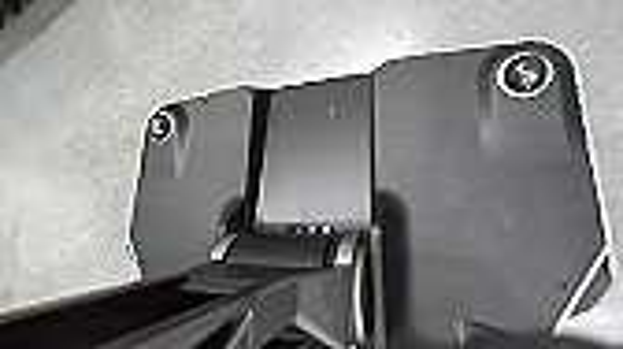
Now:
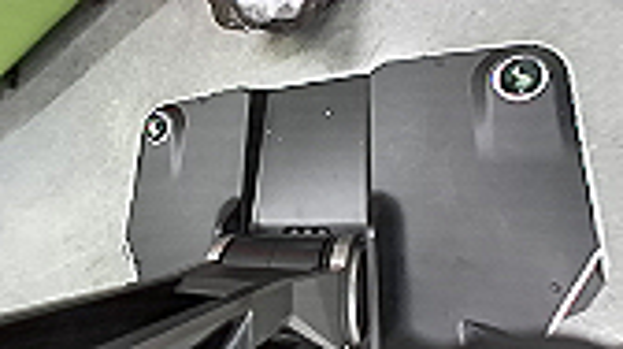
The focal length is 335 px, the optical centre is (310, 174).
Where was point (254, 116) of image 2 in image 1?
[257, 116]
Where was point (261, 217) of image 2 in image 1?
[265, 216]
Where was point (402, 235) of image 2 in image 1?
[406, 234]
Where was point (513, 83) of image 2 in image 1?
[518, 79]
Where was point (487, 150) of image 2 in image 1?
[492, 148]
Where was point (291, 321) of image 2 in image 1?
[298, 319]
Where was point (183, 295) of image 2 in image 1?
[187, 293]
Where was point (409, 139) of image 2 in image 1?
[413, 137]
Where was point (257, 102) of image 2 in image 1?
[261, 101]
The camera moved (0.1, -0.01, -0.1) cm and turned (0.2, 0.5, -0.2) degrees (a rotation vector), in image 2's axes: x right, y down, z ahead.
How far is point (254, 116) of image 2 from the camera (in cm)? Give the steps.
Match in image 1: (257, 116)
Lens distortion: small
Without the rotation = (257, 116) rotated by (-0.2, -0.5, 0.2) degrees = (254, 117)
Disparity in y = 117 − 116 = 1 px, too small to triangulate
Depth ≈ 54.3 cm
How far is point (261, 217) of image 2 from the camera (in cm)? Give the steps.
Match in image 1: (265, 216)
Lens distortion: small
Without the rotation = (265, 216) rotated by (-0.2, -0.5, 0.2) degrees = (262, 217)
Disparity in x = 262 − 261 = 1 px, too small to triangulate
Depth ≈ 50.9 cm
